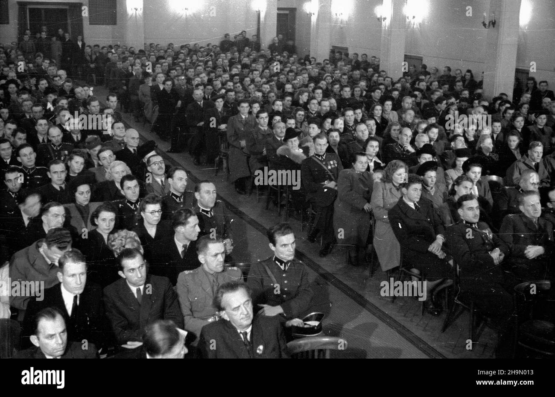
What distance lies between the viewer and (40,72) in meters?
9.77

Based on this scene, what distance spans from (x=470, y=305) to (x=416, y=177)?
1.05m

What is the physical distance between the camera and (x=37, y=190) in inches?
173

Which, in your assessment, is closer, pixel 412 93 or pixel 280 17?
pixel 412 93

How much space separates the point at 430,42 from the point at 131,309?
1197 cm

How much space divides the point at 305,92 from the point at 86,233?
514 centimetres

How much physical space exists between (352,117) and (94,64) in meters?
7.86

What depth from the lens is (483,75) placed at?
10.8 metres

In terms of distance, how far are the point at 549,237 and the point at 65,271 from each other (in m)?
3.09

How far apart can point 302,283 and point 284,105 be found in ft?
17.1

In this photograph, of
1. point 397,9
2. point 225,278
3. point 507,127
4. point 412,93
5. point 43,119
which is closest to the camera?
point 225,278

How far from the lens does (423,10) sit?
43.9 feet

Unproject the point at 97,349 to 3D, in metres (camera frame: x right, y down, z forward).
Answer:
(-0.88, 0.74, 2.90)

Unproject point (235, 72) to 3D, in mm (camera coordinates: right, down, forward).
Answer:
(-748, -2209, 10445)

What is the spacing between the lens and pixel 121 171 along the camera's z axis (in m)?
4.54

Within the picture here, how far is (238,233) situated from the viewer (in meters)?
5.28

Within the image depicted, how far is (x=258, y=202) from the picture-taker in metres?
6.11

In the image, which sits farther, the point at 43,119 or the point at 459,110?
the point at 459,110

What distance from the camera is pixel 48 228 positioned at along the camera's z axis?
12.1ft

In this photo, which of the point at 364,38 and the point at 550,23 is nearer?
the point at 550,23

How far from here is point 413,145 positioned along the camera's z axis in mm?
6887

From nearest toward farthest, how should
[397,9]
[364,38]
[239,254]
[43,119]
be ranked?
[239,254] → [43,119] → [397,9] → [364,38]

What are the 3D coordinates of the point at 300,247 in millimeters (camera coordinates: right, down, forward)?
(198, 421, 5133)
